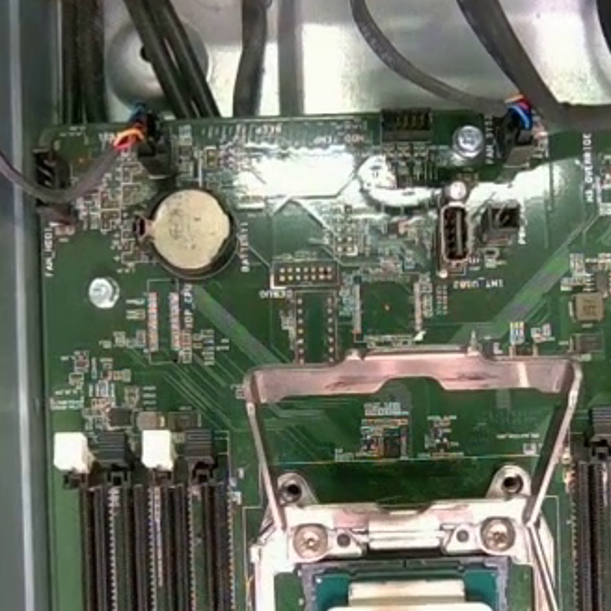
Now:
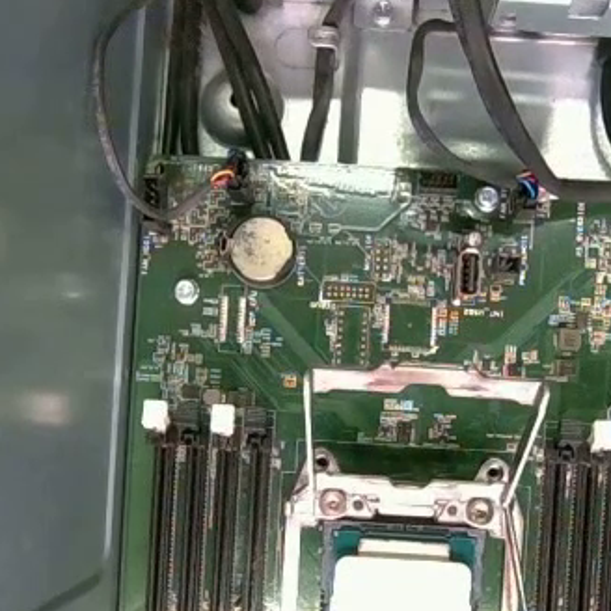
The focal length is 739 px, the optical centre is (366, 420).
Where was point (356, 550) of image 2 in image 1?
[346, 598]
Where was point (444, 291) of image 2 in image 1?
[426, 261]
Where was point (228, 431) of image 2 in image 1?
[166, 463]
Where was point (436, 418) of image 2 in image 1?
[432, 421]
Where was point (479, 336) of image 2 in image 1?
[475, 313]
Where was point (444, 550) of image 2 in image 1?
[457, 588]
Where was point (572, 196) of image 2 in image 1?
[577, 125]
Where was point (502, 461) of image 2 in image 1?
[519, 467]
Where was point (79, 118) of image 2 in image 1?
out of view
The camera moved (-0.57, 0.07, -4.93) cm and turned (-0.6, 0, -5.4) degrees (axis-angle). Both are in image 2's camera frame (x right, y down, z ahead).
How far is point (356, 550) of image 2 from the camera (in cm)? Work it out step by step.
In image 1: (346, 598)
Lens distortion: small
With the camera's turn undone = (346, 598) rotated by (0.6, 0, 5.4) degrees = (330, 587)
Parallax in y = 587 - 550 = 37 px
Pixels from centre = 587 - 420 = 167 px
Depth = (focal length * move down - pixels from centre * move ahead) / parallax = (739 * 0.07 - 167 * (-4.93)) / 37 = (51.73 - (-823.31)) / 37 = 875.04 / 37 = 23.6 cm
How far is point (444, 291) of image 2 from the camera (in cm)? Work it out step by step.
In image 1: (426, 261)
Lens distortion: small
With the camera's turn undone = (426, 261) rotated by (0.6, 0, 5.4) degrees = (441, 259)
Parallax in y = 259 - 291 = -32 px
Pixels from centre = 259 - 420 = -161 px
Depth = (focal length * move down - pixels from centre * move ahead) / parallax = (739 * 0.07 - (-161) * (-4.93)) / (-32) = (51.73 - 793.73) / (-32) = -742 / (-32) = 23.2 cm
